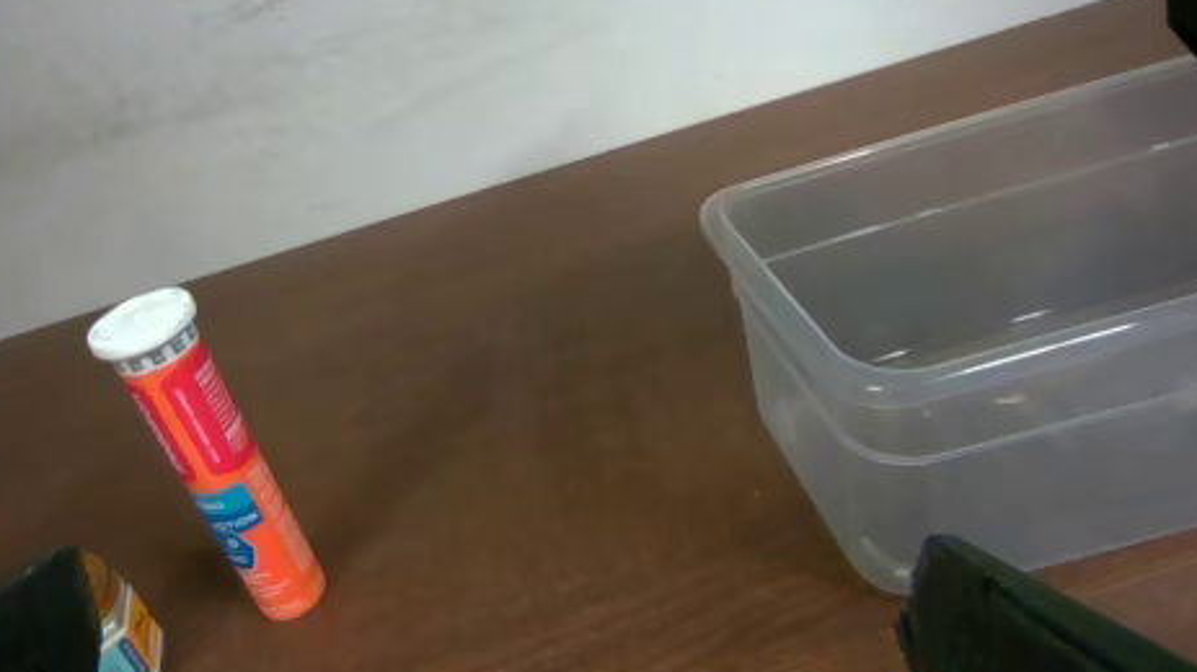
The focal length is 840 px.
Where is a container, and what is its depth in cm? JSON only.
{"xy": [1014, 430], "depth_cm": 22.3}
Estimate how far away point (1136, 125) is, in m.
0.321
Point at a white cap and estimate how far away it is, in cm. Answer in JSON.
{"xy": [148, 316], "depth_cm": 26.4}
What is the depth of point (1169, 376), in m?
0.220
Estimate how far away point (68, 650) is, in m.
0.089
